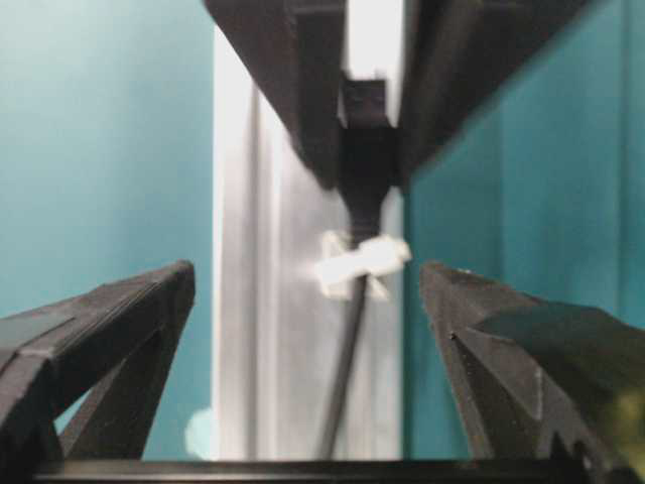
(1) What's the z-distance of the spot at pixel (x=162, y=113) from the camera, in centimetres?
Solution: 23.4 centimetres, roughly.
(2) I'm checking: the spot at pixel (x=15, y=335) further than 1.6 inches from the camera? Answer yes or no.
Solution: yes
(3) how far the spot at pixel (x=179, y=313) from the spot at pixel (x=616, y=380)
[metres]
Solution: I'd say 0.099 metres.
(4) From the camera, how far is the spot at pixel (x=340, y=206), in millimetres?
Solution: It's roughly 231 millimetres from the lens.
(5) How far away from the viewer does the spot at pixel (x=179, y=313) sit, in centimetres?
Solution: Roughly 15.2 centimetres.
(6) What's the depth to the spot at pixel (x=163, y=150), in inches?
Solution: Roughly 9.2 inches.
